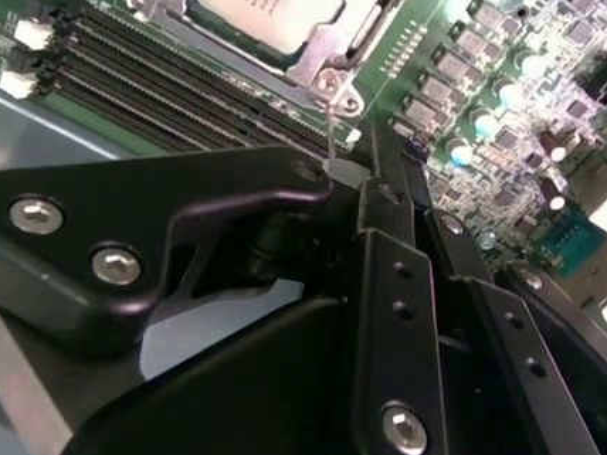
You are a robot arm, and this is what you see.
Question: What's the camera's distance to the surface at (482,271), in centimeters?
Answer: About 11.1 centimeters.

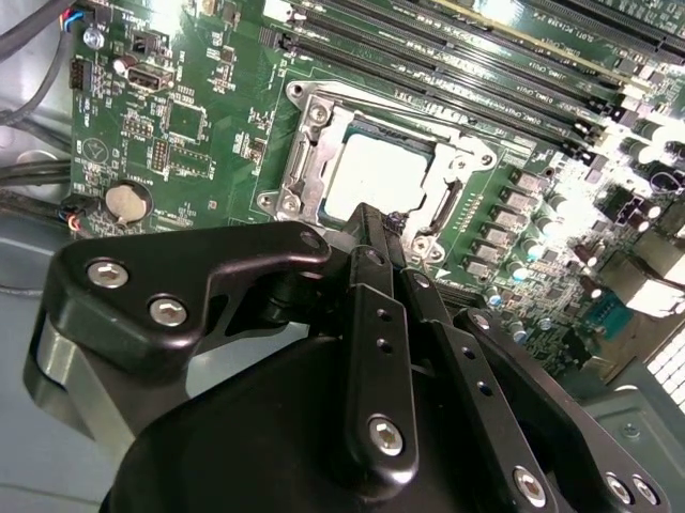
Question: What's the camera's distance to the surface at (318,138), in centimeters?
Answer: About 19.3 centimeters.

